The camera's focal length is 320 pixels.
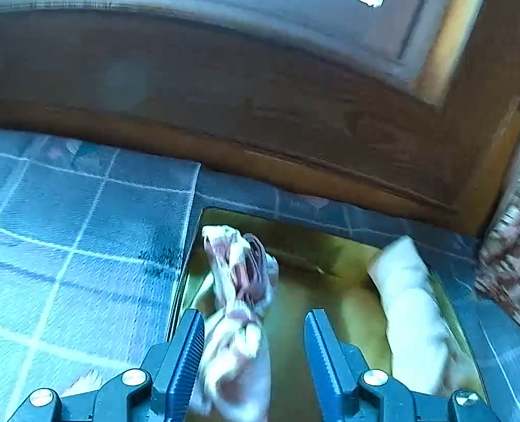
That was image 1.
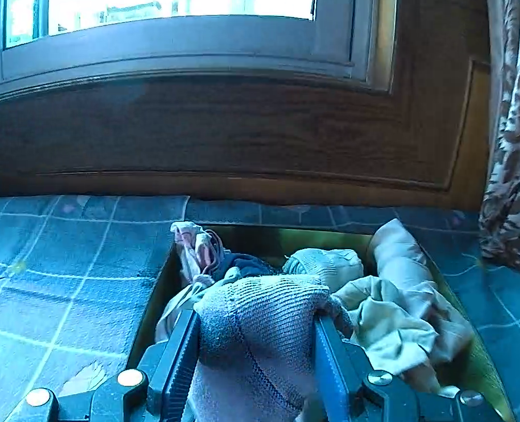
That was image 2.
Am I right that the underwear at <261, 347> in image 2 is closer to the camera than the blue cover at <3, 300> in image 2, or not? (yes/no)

Yes.

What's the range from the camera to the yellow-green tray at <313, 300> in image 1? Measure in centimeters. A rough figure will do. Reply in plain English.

About 32 centimeters from the camera.

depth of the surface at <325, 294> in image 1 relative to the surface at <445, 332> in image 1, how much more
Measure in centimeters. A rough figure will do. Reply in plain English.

Roughly 7 centimeters.

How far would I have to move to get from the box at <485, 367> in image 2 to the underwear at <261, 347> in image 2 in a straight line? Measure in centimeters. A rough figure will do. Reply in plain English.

Best guess: 22 centimeters.

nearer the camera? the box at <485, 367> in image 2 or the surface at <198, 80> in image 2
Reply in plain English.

The closer one is the box at <485, 367> in image 2.

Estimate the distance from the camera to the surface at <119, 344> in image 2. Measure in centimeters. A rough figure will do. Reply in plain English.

25 centimeters from the camera.

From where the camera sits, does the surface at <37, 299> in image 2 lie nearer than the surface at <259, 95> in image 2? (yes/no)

Yes.

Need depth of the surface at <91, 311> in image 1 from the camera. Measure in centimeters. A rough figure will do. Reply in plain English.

The depth is 23 centimeters.

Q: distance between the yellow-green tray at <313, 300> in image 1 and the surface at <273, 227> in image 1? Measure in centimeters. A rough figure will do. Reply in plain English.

They're about 9 centimeters apart.

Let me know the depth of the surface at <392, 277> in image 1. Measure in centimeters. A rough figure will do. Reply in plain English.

It's roughly 32 centimeters from the lens.

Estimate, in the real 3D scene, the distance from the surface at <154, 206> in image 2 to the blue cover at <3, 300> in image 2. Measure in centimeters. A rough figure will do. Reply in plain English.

I get 25 centimeters.

